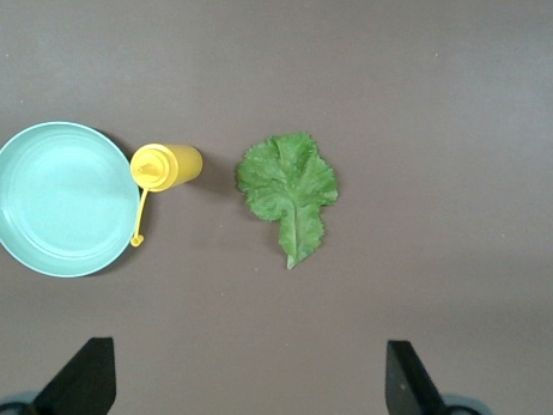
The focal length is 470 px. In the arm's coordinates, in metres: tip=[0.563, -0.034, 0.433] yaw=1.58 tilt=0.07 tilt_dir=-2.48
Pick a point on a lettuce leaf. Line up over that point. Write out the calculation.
Lettuce leaf: pixel (290, 187)
Going straight down, the gripper lands at: (287, 208)
Error right in the picture ≈ 0.004 m
Error up in the picture ≈ 0.027 m
Picture right, in the arm's axes = (cos(yaw), sin(yaw)) = (cos(1.58), sin(1.58)) = (-0.009, 1.000)
Picture up, in the arm's axes = (-sin(yaw), cos(yaw)) = (-1.000, -0.009)
Move = error right * picture right + error up * picture up = 0.004 * (-0.009, 1.000) + 0.027 * (-1.000, -0.009) = (-0.027, 0.004) m
New position = tip + move = (0.563, -0.034) + (-0.027, 0.004) = (0.536, -0.030) m
Distance to move = sqrt((-0.027)^2 + 0.004^2) = 0.027 m
Lined up before the move (within 0.02 m)? 0.027 >= 0.02, so no
